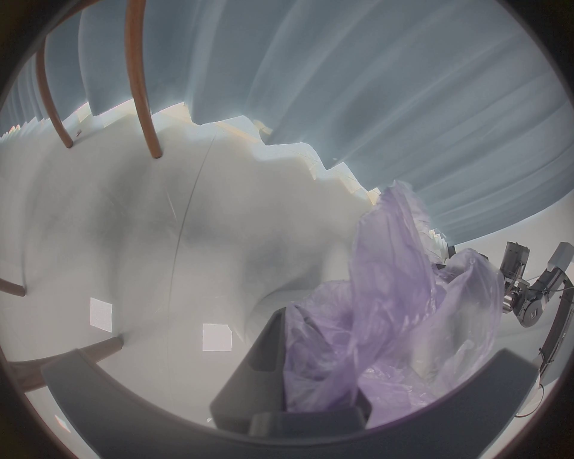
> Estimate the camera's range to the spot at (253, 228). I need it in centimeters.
About 36.4 cm from the camera.
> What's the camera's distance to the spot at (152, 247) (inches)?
It's roughly 9.8 in from the lens.
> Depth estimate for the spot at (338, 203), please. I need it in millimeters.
Somewhere near 531 mm.
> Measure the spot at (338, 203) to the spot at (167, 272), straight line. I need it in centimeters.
Straight line: 52.9 cm.
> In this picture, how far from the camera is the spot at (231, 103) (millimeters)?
Depth: 332 mm.
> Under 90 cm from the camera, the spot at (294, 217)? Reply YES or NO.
YES.
